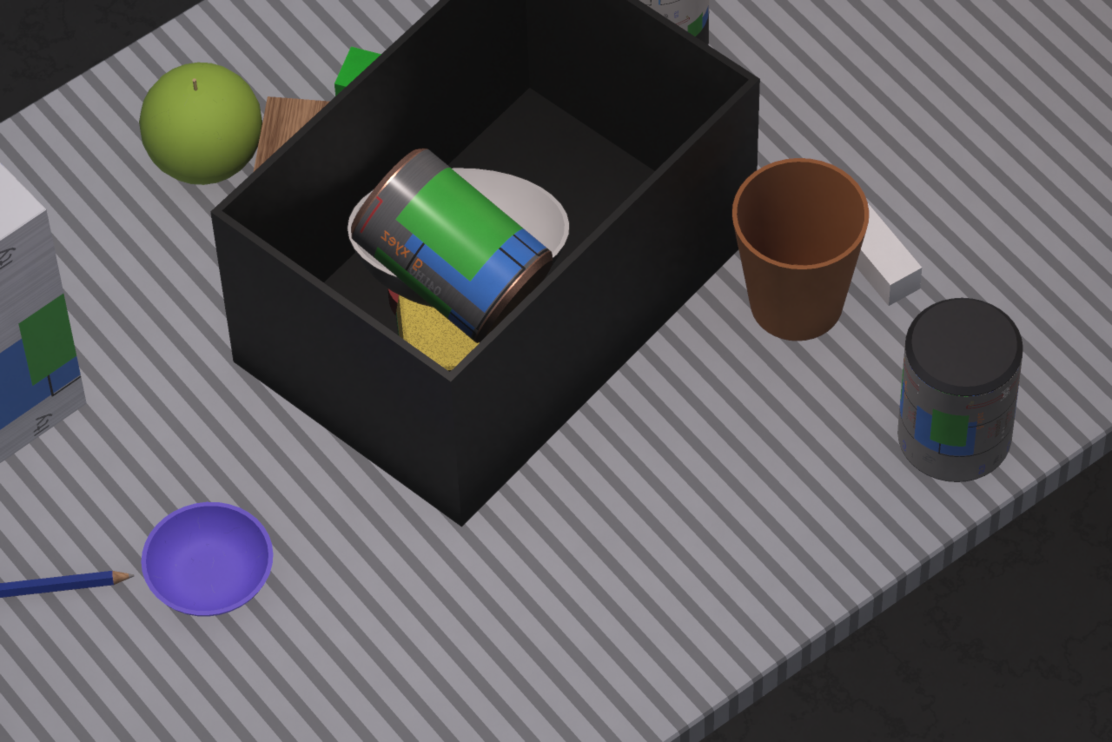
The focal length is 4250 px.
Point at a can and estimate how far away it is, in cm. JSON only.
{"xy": [450, 243], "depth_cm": 262.4}
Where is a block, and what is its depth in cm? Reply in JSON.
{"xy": [887, 262], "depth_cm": 280.8}
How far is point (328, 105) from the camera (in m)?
2.707
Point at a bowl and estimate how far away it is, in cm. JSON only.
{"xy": [207, 559], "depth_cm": 271.7}
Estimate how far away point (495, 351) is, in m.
2.618
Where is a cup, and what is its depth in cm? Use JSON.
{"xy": [799, 244], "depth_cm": 281.9}
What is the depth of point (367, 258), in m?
2.720
